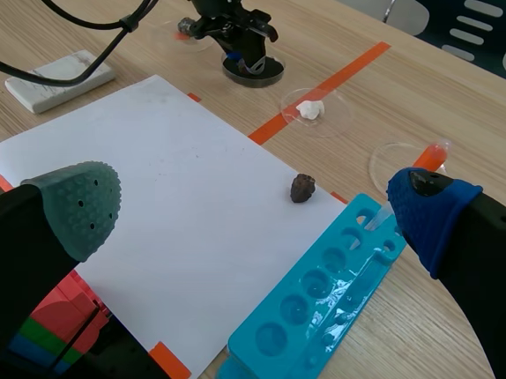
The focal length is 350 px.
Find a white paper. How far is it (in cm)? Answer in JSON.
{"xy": [210, 232], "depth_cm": 31.5}
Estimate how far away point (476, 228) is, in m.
0.08
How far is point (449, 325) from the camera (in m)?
0.28
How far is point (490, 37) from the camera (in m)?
1.09
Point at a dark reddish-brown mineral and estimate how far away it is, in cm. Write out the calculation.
Position in the image: (302, 189)
Edges: (302, 174), (302, 202)
Apparent span = 202 - 174 = 28 px
Real span: about 2.8 cm
Depth = focal length * real span / apparent span = 350 * 2.8 / 28 = 35.0 cm
